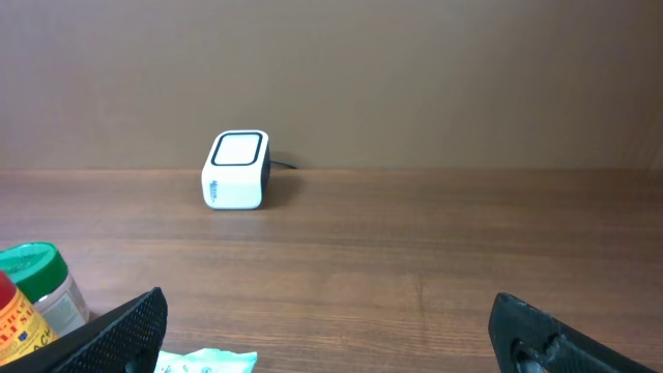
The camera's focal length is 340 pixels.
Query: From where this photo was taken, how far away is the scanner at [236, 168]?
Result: I'd say 50.2 centimeters.
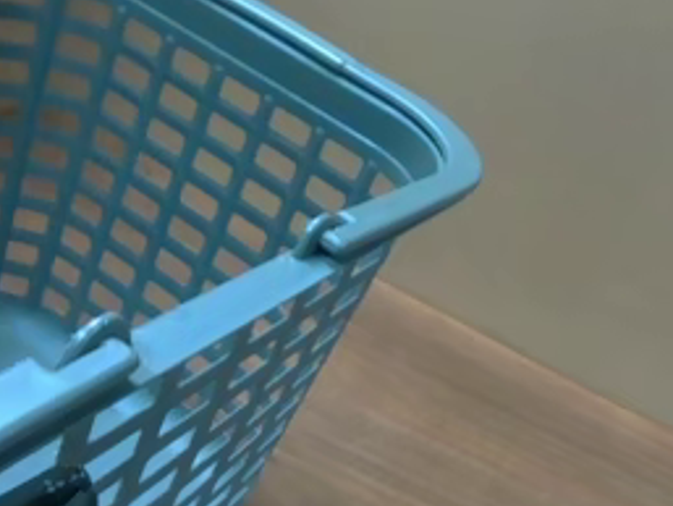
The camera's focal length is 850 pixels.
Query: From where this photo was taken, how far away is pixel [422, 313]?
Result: I'd say 81.1 centimeters.
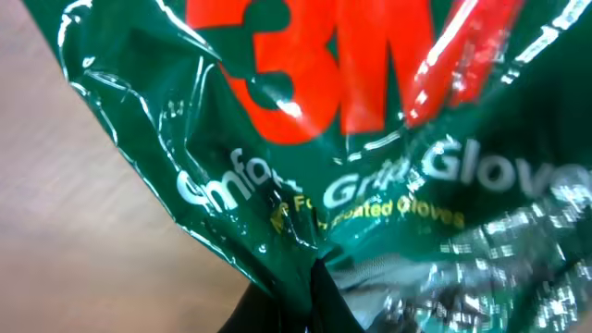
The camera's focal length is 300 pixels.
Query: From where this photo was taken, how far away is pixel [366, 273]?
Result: I'd say 9.6 centimeters.
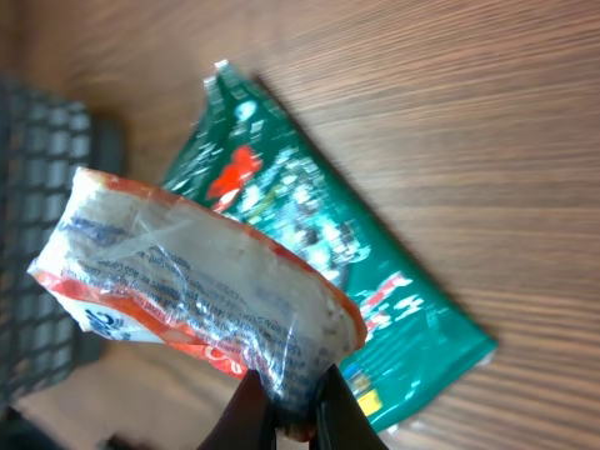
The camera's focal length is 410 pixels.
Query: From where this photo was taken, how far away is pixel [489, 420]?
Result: I'd say 23.1 centimeters.
